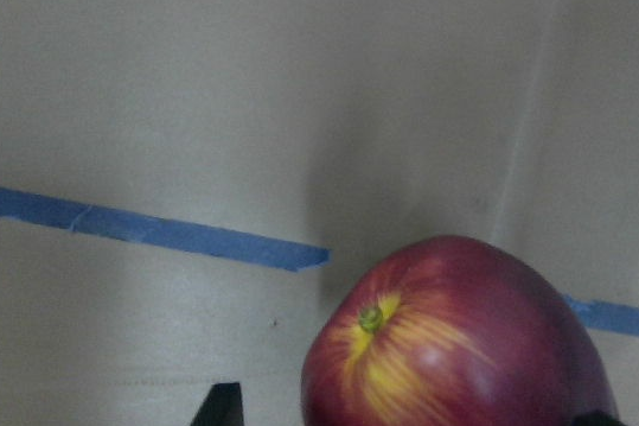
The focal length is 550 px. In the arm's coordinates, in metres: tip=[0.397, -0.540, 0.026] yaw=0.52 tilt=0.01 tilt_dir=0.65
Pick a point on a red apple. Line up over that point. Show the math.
Red apple: pixel (453, 368)
Going straight down, the gripper lands at: (405, 392)
Error right in the picture ≈ 0.008 m
Error up in the picture ≈ 0.023 m
Picture right, in the arm's axes = (cos(yaw), sin(yaw)) = (cos(0.52), sin(0.52)) = (0.868, 0.497)
Picture up, in the arm's axes = (-sin(yaw), cos(yaw)) = (-0.497, 0.868)
Move = error right × picture right + error up × picture up = 0.008 × (0.868, 0.497) + 0.023 × (-0.497, 0.868) = (-0.004, 0.024) m
Target = tip + move = (0.397, -0.540) + (-0.004, 0.024) = (0.393, -0.516) m
Distance to move = √((-0.004)² + 0.024²) = 0.024 m
Already lined up (within 0.02 m)? 0.024 ≥ 0.02, so no
